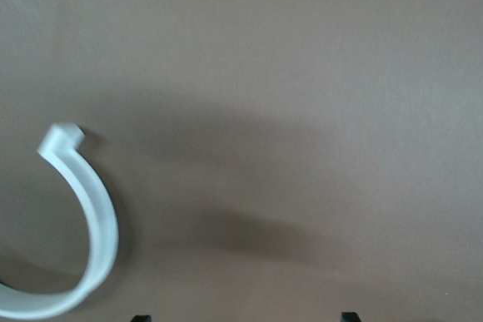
tool tip to the white curved clip, distance please
a) 0.20 m
b) 0.39 m
c) 0.74 m
Answer: a) 0.20 m
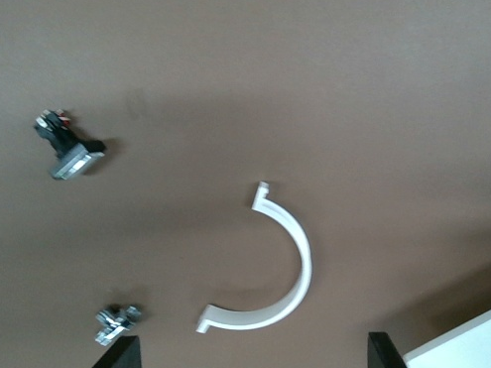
tool tip to the white curved clip, distance please
a) 0.19 m
b) 0.31 m
Answer: b) 0.31 m
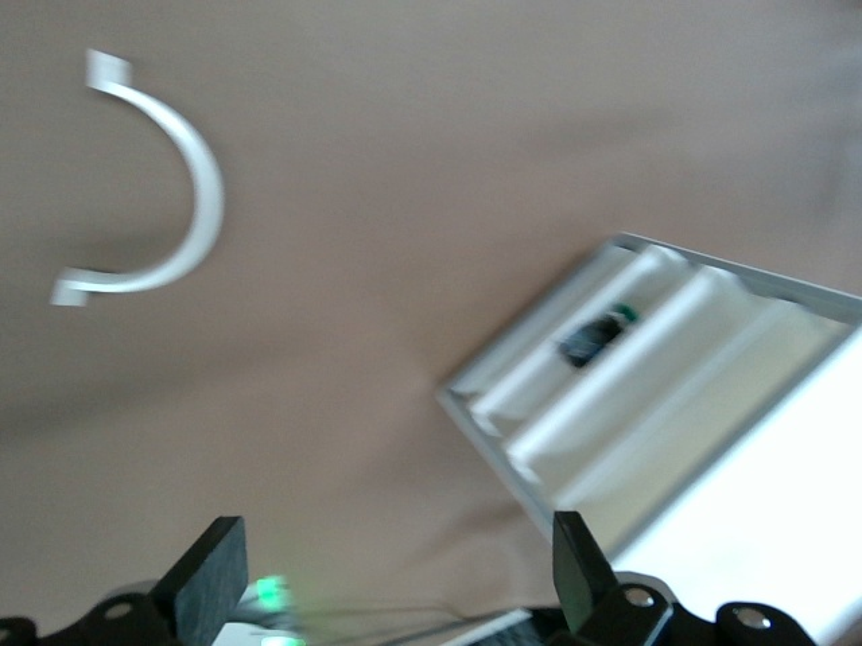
tool tip to the white curved clip, distance please
a) 0.41 m
b) 0.72 m
Answer: a) 0.41 m
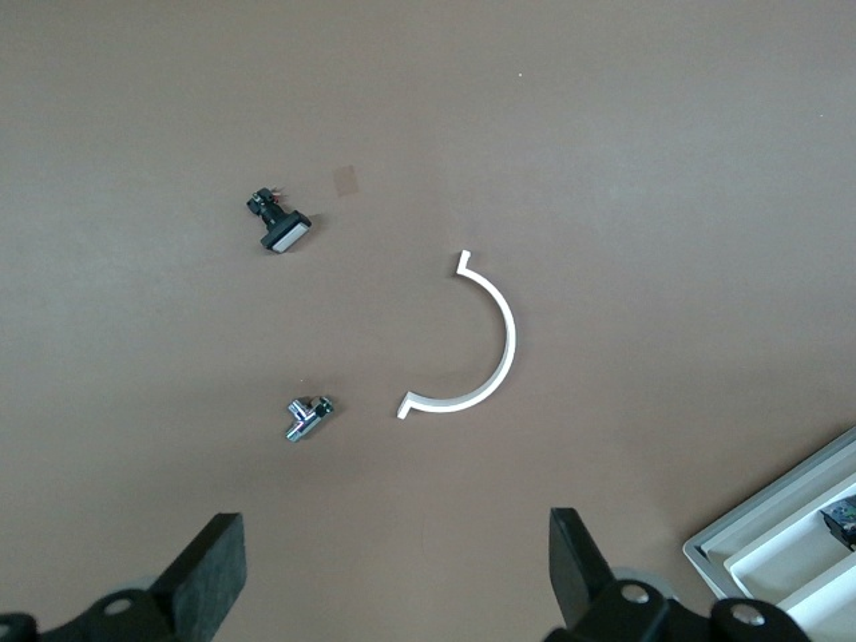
tool tip to the white curved clip, distance please
a) 0.41 m
b) 0.26 m
Answer: a) 0.41 m
